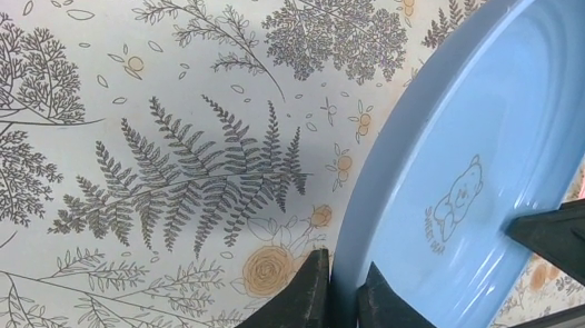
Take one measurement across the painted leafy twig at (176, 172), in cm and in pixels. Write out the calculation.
Real size ~ 13.1 cm
Endpoints: (99, 165), (305, 186)
Size in pixels = sqrt((305 - 99)**2 + (186 - 165)**2) = 207 px
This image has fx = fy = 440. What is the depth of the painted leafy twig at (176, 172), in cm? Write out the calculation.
Depth = focal length * real size / size in pixels = 440 * 13.1 / 207 = 27.8 cm
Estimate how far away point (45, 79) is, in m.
0.210
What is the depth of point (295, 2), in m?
0.275
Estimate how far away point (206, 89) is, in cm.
25.7
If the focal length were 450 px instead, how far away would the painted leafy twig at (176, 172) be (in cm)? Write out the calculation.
Depth = focal length * real size / size in pixels = 450 * 13.1 / 207 = 28.5 cm
